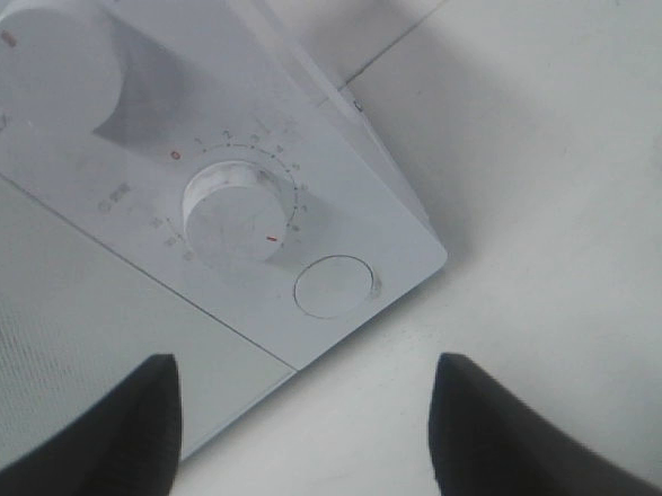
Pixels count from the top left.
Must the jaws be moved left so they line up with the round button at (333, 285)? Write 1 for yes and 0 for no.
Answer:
0
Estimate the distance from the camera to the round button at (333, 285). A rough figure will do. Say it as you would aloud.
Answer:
Two hundred forty-three millimetres.
